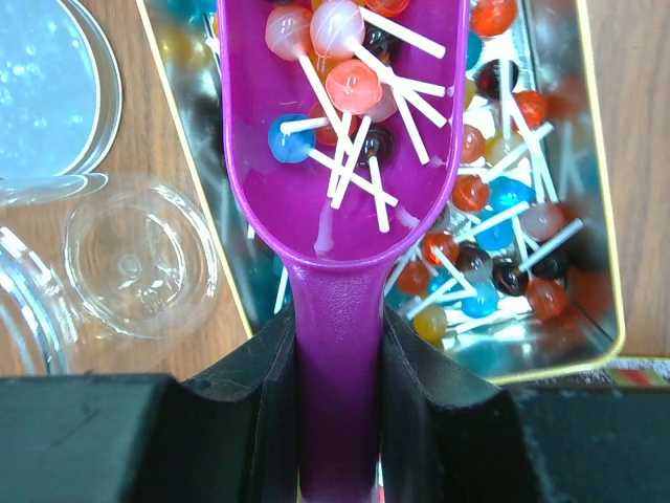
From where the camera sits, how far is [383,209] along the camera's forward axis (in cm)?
11.6

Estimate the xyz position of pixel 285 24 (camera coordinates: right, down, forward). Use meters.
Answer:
(-0.015, -0.060, 0.105)

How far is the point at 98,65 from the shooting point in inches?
6.57

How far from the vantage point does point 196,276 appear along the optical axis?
192mm

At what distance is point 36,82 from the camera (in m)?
0.17

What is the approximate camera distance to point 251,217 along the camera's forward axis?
3.98 inches

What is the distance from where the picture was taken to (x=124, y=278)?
0.20 m

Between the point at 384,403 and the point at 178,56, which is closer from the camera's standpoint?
the point at 384,403

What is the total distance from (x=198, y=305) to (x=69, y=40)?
0.12 m

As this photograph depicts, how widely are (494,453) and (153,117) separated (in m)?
0.19

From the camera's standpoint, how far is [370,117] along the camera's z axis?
0.386ft

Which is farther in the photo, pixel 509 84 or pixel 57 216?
pixel 57 216

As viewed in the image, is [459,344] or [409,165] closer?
[409,165]

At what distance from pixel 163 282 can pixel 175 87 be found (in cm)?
10.0

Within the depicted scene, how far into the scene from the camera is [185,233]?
0.19 metres

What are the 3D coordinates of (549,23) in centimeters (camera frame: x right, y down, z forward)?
(6.3, -7.1, 12.4)

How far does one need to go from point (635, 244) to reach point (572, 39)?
3.47 inches
